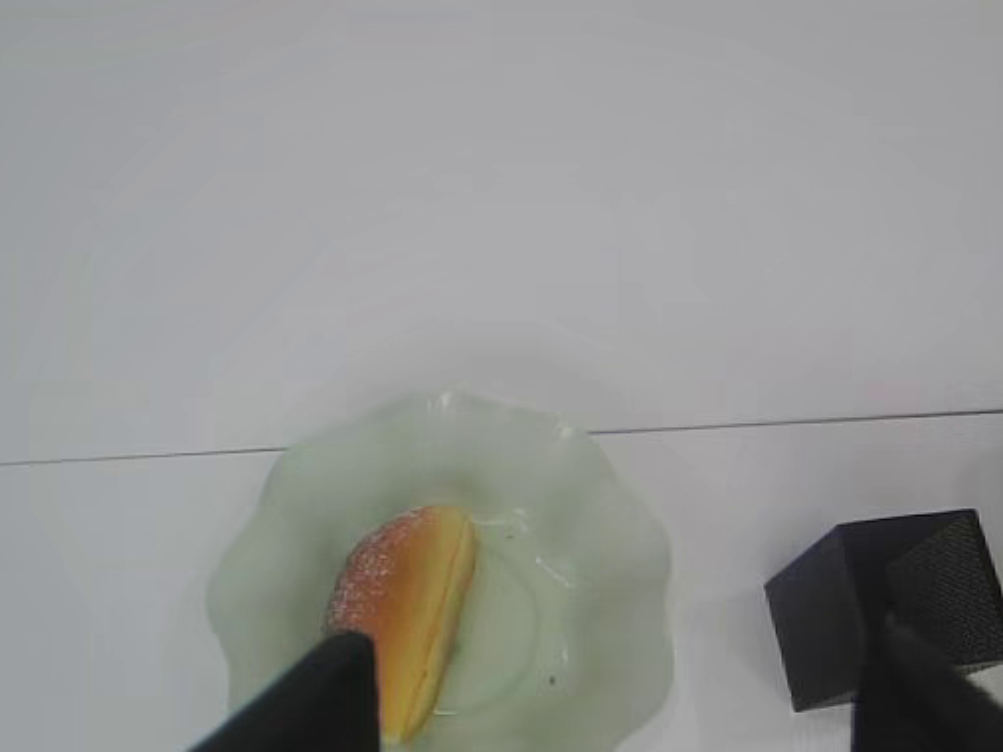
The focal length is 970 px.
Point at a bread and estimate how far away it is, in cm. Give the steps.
Pixel: (404, 582)
Endpoints: (333, 599), (453, 633)
Apparent size = √((453 − 333)² + (633 − 599)²) = 125 px
True size ≈ 6.0 cm
Depth = focal length × true size ÷ apparent size = 970 × 6.0 ÷ 125 = 46.6 cm
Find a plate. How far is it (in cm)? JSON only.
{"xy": [562, 663], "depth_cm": 51.3}
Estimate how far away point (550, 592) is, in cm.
52.7
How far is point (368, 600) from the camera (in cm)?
44.9
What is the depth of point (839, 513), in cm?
58.1
